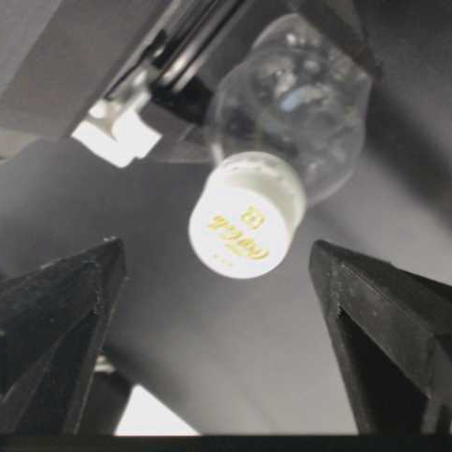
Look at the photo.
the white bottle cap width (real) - 3.1 centimetres
